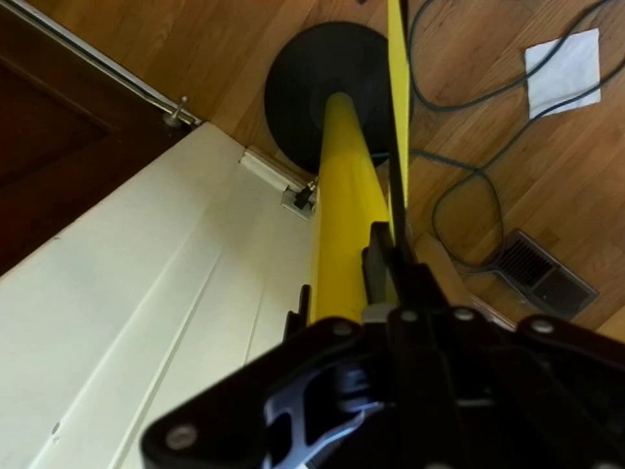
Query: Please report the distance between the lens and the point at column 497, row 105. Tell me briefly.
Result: Looking through the camera, the point at column 497, row 105 is about 114.8 centimetres away.
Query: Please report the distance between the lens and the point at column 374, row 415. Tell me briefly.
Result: Looking through the camera, the point at column 374, row 415 is about 9.4 centimetres away.
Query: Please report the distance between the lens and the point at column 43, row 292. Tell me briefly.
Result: Looking through the camera, the point at column 43, row 292 is about 46.0 centimetres away.
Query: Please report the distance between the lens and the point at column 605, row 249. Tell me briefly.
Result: Looking through the camera, the point at column 605, row 249 is about 128.0 centimetres away.
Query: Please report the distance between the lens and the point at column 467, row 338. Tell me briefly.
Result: Looking through the camera, the point at column 467, row 338 is about 11.5 centimetres away.
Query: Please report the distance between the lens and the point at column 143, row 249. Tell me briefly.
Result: Looking through the camera, the point at column 143, row 249 is about 62.0 centimetres away.
